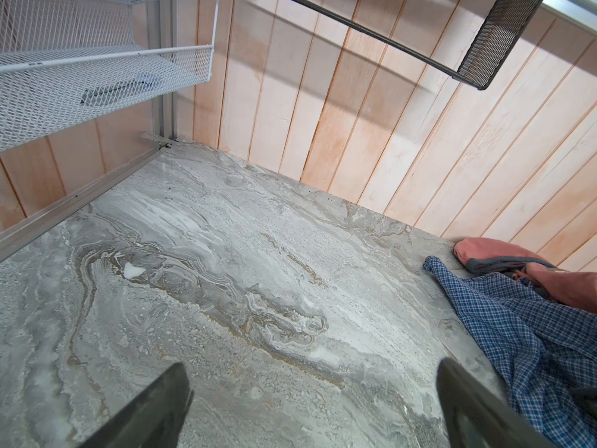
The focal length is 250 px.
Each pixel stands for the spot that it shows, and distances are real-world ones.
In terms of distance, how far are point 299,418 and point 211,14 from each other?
1.777ft

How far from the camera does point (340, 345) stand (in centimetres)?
27.9

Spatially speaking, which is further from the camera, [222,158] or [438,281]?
[222,158]

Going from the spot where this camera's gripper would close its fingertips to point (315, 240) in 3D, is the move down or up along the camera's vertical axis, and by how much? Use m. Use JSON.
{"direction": "up", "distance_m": 0.028}

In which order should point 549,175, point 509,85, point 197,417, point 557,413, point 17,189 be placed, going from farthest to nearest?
point 549,175, point 509,85, point 17,189, point 557,413, point 197,417

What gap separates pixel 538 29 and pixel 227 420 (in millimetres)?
604

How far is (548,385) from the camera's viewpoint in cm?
26.3

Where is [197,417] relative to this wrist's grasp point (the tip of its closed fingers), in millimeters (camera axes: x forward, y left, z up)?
(110, 85, -92)

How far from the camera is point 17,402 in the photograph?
0.605ft

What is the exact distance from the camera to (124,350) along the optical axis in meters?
0.225

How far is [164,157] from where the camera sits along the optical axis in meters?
0.444

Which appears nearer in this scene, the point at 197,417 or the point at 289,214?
the point at 197,417

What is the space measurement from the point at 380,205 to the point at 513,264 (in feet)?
0.847

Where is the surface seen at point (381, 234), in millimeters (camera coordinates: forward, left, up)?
(460, -156, -19)

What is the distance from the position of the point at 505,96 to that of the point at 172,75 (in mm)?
504

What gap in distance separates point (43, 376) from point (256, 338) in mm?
162

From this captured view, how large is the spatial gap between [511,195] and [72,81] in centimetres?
65.8

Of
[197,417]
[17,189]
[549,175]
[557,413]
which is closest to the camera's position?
[197,417]

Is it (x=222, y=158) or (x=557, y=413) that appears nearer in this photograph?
(x=557, y=413)

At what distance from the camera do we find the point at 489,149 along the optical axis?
44.3 centimetres

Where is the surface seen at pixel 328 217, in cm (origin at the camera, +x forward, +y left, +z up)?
(45.3, -5.6, 1.1)

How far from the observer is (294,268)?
0.343 meters

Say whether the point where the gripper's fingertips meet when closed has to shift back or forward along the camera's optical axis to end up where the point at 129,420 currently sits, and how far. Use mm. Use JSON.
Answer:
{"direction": "back", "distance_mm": 25}

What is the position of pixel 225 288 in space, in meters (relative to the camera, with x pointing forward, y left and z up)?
(0.294, 0.084, -0.069)

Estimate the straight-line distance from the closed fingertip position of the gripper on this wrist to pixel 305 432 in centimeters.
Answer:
16.7

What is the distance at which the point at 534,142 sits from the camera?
42.4 cm

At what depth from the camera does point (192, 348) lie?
239 millimetres
